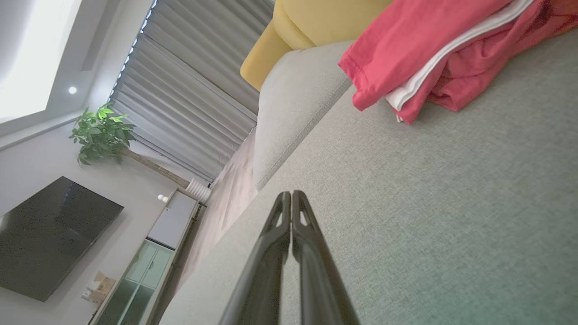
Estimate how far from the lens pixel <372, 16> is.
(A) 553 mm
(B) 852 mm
(A)
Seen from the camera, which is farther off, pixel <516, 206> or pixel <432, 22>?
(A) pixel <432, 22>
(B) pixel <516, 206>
(A)
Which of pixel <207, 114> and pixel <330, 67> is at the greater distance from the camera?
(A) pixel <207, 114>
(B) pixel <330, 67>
(A)
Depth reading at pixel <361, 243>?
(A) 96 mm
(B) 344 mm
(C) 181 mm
(C)
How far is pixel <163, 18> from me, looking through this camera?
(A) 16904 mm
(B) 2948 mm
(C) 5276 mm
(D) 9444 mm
(B)
